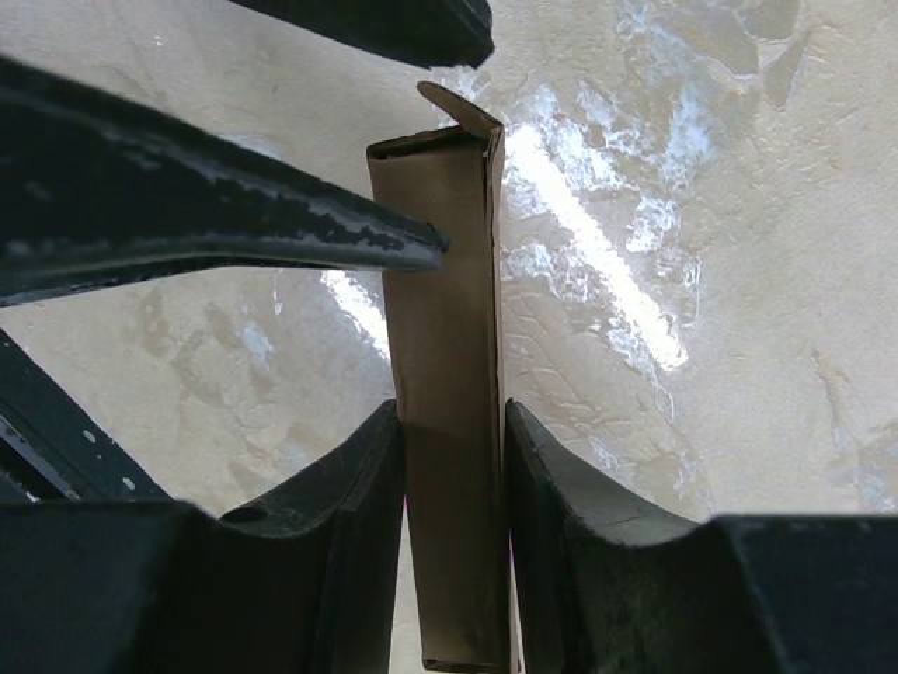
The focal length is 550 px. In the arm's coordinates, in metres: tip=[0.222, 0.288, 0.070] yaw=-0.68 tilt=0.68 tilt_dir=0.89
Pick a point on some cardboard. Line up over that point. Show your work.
Cardboard: pixel (435, 176)
Spot straight below the gripper: (455, 411)
Offset right in the image ≈ -0.005 m
Offset up in the image ≈ 0.058 m
Image right, in the arm's axes = (cos(yaw), sin(yaw)) = (cos(-0.68), sin(-0.68)) = (0.778, -0.629)
Image up, in the arm's axes = (-sin(yaw), cos(yaw)) = (0.629, 0.778)
Move = offset right × image right + offset up × image up = -0.005 × (0.778, -0.629) + 0.058 × (0.629, 0.778) = (0.033, 0.048) m
Goal = tip + move = (0.222, 0.288) + (0.033, 0.048) = (0.255, 0.336) m
Distance to move = √(0.033² + 0.048²) = 0.058 m
Lined up before the move (within 0.02 m)? 0.058 ≥ 0.02, so no
